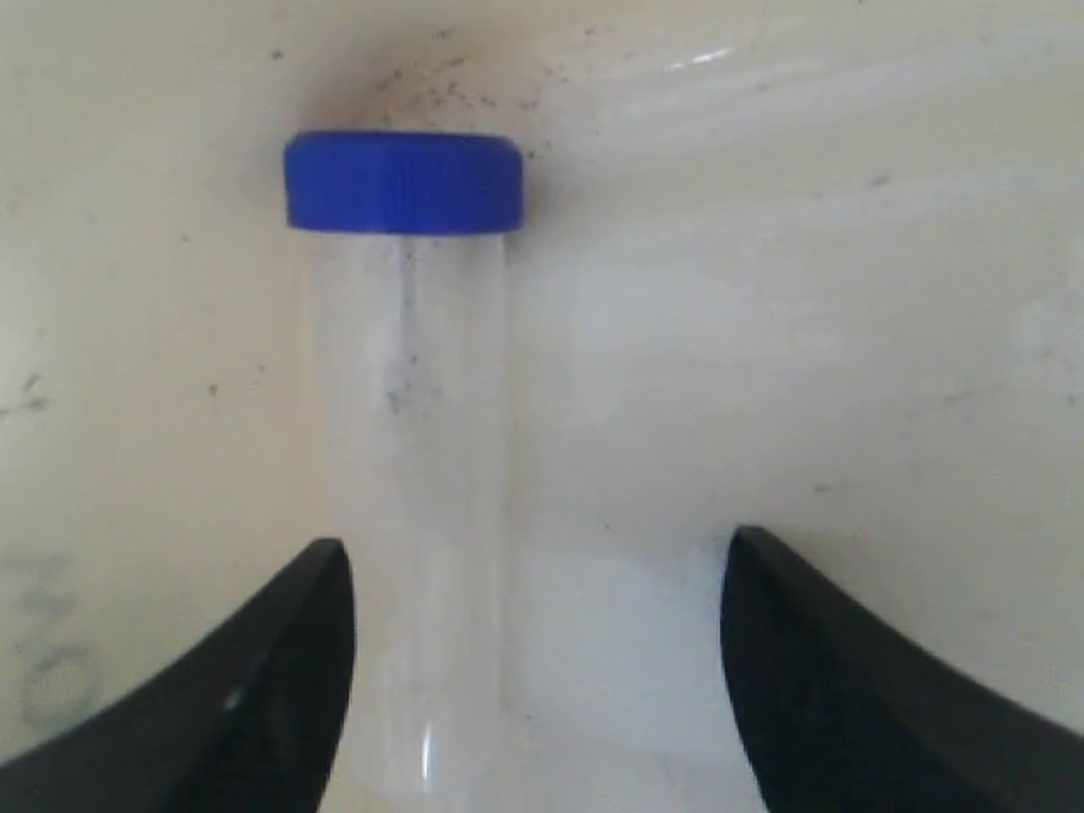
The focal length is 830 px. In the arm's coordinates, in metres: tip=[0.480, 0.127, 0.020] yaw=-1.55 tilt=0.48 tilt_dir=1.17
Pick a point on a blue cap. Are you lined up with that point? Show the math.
Blue cap: at (405, 185)
Going straight down, the gripper lands at: (575, 558)
Error right in the picture ≈ -0.014 m
Error up in the picture ≈ 0.056 m
Picture right, in the arm's axes = (cos(yaw), sin(yaw)) = (cos(-1.55), sin(-1.55)) = (0.021, -1.000)
Picture up, in the arm's axes = (-sin(yaw), cos(yaw)) = (1.000, 0.021)
Move = error right × picture right + error up × picture up = -0.014 × (0.021, -1.000) + 0.056 × (1.000, 0.021) = (0.056, 0.015) m
Goal = tip + move = (0.480, 0.127) + (0.056, 0.015) = (0.536, 0.142) m
Distance to move = √(0.056² + 0.015²) = 0.058 m
Lined up (within 0.02 m)? 0.058 ≥ 0.02, so no
